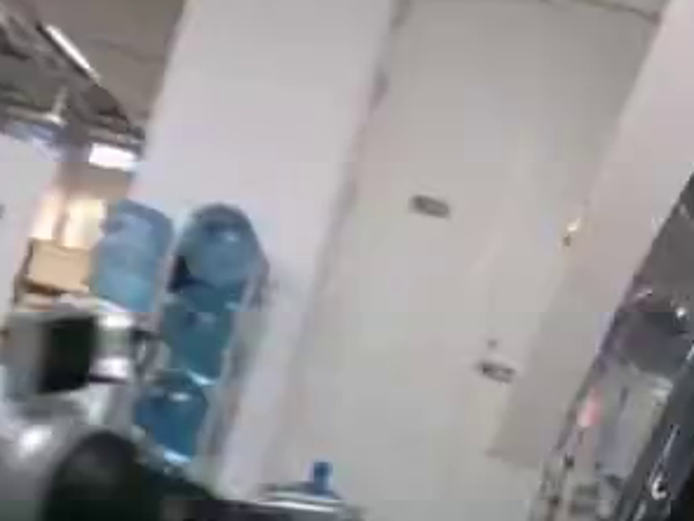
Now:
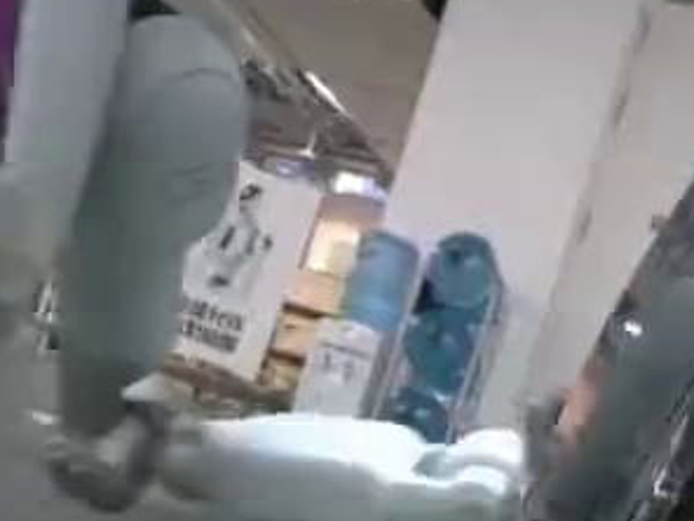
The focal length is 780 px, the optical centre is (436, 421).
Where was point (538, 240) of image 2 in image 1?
[300, 217]
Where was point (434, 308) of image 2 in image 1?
[191, 286]
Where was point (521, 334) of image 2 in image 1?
[286, 313]
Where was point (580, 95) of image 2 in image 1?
[339, 71]
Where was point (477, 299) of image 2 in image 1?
[237, 276]
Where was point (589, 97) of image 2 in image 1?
[349, 74]
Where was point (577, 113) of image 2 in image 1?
[338, 90]
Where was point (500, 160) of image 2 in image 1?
[259, 133]
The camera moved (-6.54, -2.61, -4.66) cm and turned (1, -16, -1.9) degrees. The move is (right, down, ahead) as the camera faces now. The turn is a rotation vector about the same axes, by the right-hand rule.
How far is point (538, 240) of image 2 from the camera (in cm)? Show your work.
Match in image 1: (300, 217)
Lens distortion: small
Without the rotation = (300, 217) rotated by (-1, 16, 1.9) degrees = (526, 232)
Parallax in x = 526 - 538 = -12 px
Pixels from centre = 526 - 436 = 90 px
Depth = (focal length * move right - pixels from centre * move ahead) / parallax = (780 * (-6.54) - 90 * (-4.66)) / (-12) = (-5101.2 - (-419.4)) / (-12) = -4681.8 / (-12) = 390.2 cm
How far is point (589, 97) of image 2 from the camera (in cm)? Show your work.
Match in image 1: (349, 74)
Lens distortion: small
Without the rotation = (349, 74) rotated by (-1, 16, 1.9) degrees = (580, 88)
Parallax in x = 580 - 589 = -9 px, too small to triangulate
Depth by eye ≈ 388.7 cm
